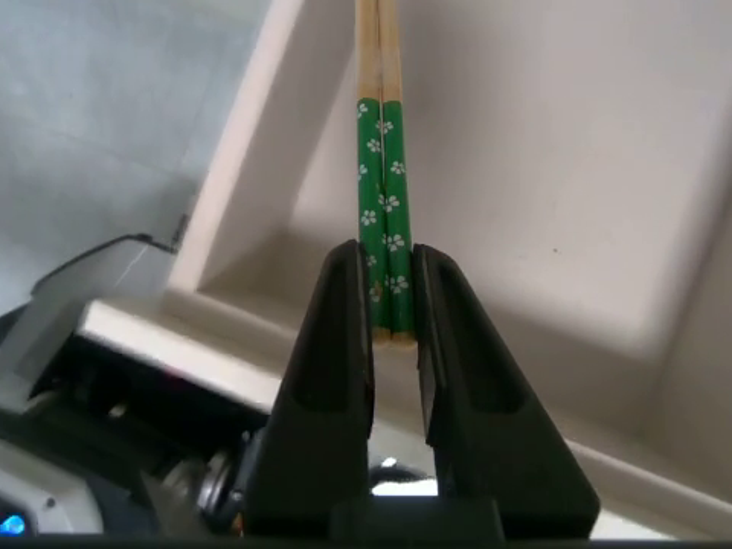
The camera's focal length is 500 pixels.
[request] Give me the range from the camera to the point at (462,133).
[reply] About 413 millimeters from the camera.
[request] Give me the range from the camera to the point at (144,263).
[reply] About 583 millimeters from the camera.
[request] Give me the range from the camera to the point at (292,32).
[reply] About 300 millimeters from the camera.
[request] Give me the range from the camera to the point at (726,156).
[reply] About 382 millimeters from the camera.
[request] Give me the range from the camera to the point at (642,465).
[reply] About 278 millimeters from the camera.
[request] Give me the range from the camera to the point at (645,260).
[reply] About 399 millimeters from the camera.
